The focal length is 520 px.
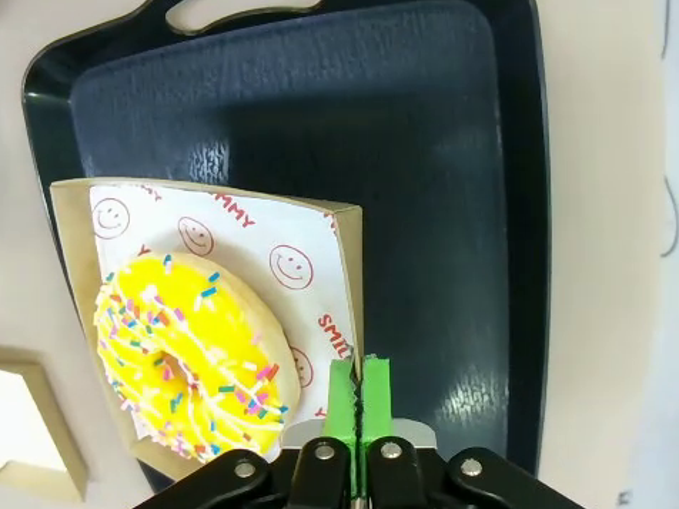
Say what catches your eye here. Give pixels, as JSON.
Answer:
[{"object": "donut", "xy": [189, 357]}]

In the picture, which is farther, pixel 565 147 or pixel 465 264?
pixel 465 264

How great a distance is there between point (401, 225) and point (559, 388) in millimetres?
156

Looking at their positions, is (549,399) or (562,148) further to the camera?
(549,399)

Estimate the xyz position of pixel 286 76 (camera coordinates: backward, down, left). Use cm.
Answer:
(-26.0, -9.4, 2.9)

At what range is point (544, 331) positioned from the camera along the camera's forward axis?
0.27 meters

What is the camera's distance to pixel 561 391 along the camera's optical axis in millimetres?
312

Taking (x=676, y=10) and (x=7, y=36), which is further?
(x=676, y=10)

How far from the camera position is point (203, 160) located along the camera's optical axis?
0.28 metres

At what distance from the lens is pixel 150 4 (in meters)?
0.23

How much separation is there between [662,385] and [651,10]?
4.510ft

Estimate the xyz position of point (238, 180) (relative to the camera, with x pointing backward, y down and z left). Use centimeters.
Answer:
(-28.3, -4.2, 5.7)

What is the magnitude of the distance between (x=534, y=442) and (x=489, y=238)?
0.14 m

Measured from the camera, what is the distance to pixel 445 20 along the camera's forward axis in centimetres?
23.9

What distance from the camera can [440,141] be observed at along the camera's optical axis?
0.859 ft

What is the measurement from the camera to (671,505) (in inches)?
56.80

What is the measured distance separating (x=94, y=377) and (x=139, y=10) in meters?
0.27

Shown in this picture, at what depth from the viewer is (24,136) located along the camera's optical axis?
29.5 cm
